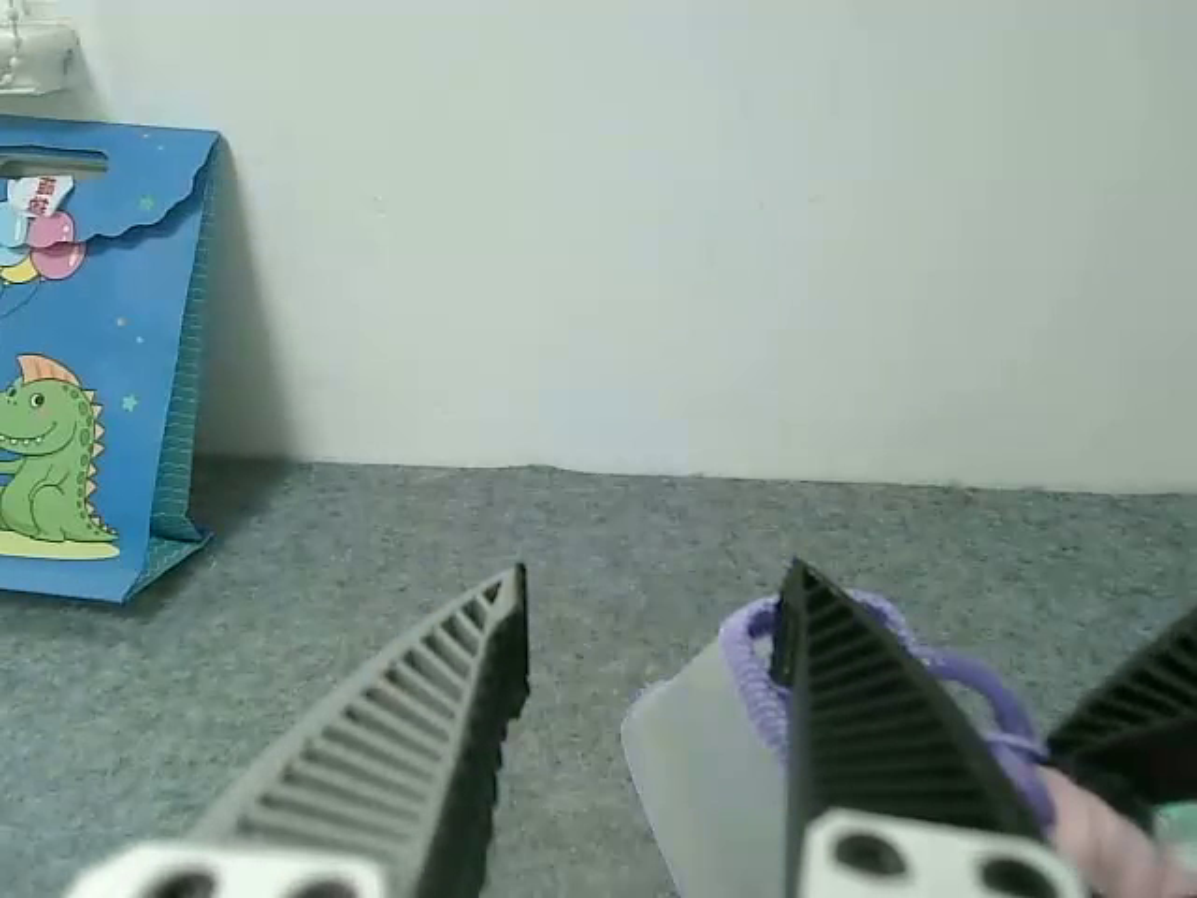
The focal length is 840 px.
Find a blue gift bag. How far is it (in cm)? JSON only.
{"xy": [94, 358], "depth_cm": 44.8}
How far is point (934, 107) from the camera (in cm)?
43.7
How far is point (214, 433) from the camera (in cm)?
56.8
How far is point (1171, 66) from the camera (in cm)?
41.7
